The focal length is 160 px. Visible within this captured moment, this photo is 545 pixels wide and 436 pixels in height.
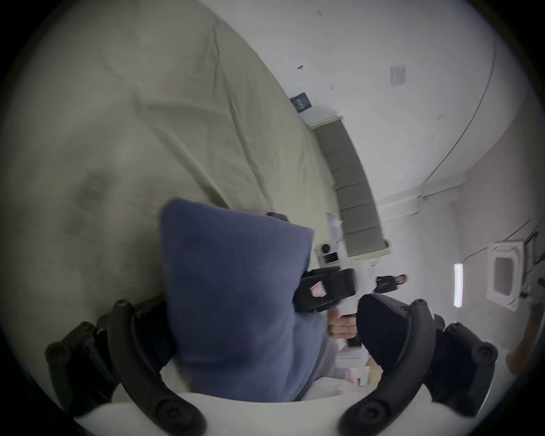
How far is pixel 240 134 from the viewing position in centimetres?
17.2

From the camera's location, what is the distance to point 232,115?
16.1cm

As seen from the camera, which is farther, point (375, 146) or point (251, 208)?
point (375, 146)

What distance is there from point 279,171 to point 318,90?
115.7cm

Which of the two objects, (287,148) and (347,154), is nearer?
(287,148)

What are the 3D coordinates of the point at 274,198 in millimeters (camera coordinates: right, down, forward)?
(3, -28, 230)

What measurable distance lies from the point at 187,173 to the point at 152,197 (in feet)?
0.106

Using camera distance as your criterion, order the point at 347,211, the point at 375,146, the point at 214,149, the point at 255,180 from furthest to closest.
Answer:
the point at 375,146 → the point at 347,211 → the point at 255,180 → the point at 214,149

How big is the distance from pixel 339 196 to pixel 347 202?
7.3 cm

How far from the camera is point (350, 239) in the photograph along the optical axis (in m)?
1.028

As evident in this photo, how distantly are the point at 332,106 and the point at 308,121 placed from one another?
265 millimetres

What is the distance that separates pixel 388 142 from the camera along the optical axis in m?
1.271

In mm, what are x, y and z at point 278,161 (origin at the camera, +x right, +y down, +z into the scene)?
(10, -105, 286)

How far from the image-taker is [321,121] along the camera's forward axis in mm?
1257

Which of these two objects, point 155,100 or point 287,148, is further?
point 287,148

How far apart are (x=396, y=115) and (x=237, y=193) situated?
6.336ft

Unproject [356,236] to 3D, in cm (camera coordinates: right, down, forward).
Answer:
(58.0, 12.6, 101.1)

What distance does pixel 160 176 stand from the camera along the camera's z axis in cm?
7.6

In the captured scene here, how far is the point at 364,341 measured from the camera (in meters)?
0.064

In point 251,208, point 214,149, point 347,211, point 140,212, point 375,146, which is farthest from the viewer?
point 375,146

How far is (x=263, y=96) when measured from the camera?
29.4 cm

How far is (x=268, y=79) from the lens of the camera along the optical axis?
384 millimetres

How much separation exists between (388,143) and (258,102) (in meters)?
1.697
